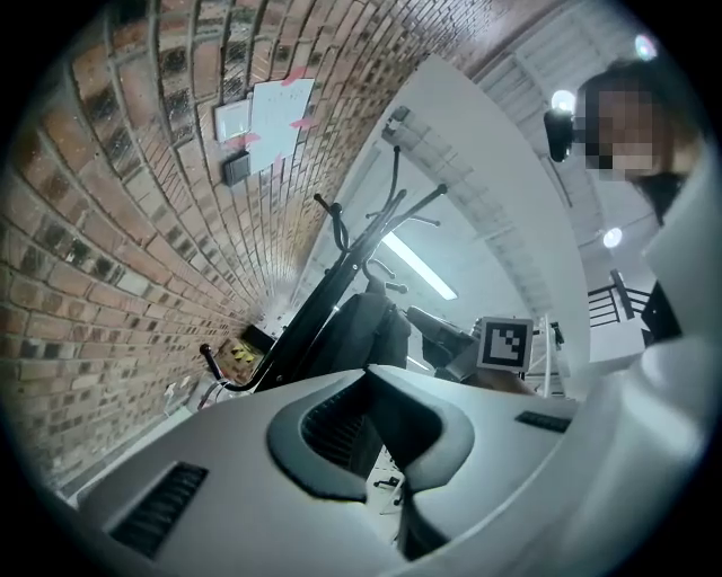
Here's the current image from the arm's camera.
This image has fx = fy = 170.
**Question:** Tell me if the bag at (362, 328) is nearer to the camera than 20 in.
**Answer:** yep

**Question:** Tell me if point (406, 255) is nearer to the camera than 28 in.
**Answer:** nope

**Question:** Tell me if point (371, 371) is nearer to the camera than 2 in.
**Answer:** nope

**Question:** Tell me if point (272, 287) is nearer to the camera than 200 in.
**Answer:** yep

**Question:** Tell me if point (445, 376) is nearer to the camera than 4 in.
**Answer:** nope

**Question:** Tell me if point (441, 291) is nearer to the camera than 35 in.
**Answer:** nope

